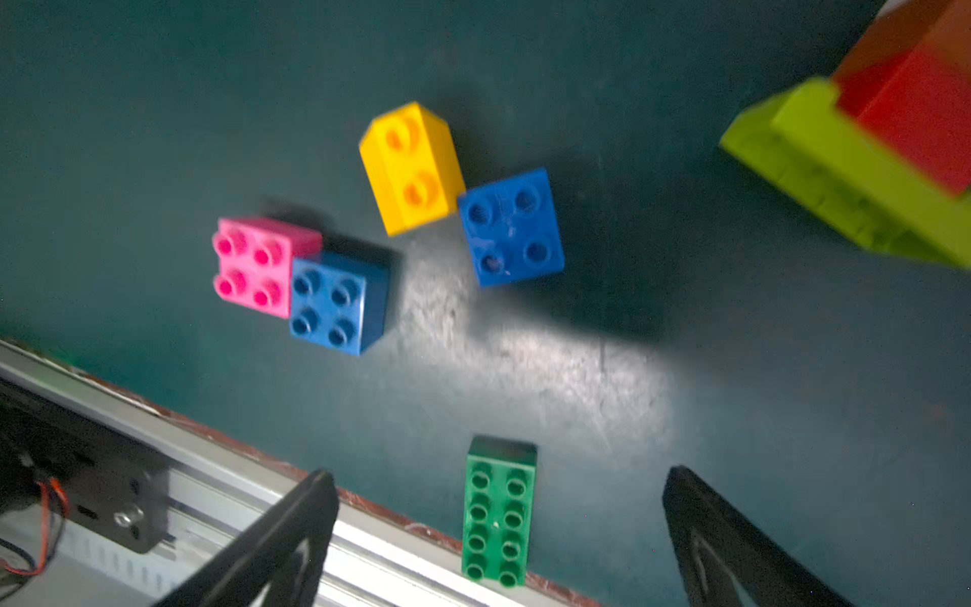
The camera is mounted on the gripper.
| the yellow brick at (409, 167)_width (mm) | 33 |
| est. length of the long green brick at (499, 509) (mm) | 65 |
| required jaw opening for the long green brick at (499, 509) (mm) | 31 |
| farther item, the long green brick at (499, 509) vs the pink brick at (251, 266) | long green brick |
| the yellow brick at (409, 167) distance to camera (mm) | 110 |
